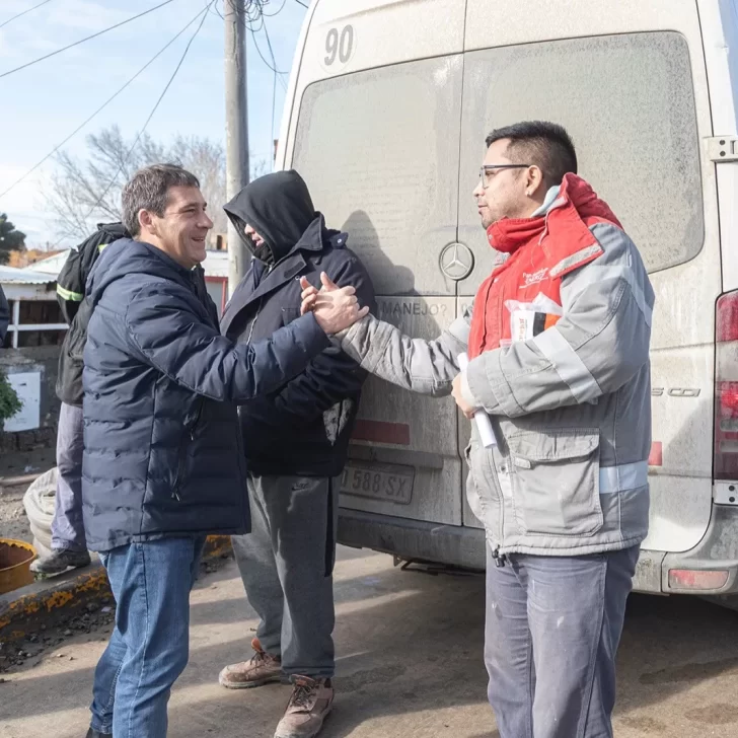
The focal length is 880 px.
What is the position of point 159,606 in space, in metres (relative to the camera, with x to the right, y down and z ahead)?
(-0.61, 0.70, 2.59)

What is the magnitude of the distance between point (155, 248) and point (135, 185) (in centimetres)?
23

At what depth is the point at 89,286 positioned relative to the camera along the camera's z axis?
287cm

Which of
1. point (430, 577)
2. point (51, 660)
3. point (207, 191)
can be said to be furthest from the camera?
point (207, 191)

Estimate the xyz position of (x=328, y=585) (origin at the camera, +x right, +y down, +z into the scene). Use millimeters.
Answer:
(-153, 825, 3371)

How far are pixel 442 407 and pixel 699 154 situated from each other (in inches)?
50.8

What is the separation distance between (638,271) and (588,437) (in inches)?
16.6

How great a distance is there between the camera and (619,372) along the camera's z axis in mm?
2059

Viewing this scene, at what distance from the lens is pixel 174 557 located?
2.63 m

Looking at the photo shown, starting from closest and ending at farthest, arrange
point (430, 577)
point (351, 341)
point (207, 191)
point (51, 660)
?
point (351, 341) < point (51, 660) < point (430, 577) < point (207, 191)

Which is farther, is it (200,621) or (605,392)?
(200,621)

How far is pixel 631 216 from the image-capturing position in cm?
310

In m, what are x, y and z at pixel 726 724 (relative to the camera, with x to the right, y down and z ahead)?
(1.32, 1.31, 3.27)

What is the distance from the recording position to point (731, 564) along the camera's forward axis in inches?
117

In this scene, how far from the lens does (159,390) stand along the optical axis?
2586mm

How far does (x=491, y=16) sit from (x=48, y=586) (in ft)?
10.9

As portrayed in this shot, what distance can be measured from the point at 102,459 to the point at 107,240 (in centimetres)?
217

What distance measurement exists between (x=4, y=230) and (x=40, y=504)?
108 feet

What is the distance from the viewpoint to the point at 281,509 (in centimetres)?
331

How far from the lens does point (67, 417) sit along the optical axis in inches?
180

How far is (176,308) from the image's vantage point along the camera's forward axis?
8.45 ft

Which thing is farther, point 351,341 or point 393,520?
point 393,520

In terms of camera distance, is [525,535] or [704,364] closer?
[525,535]
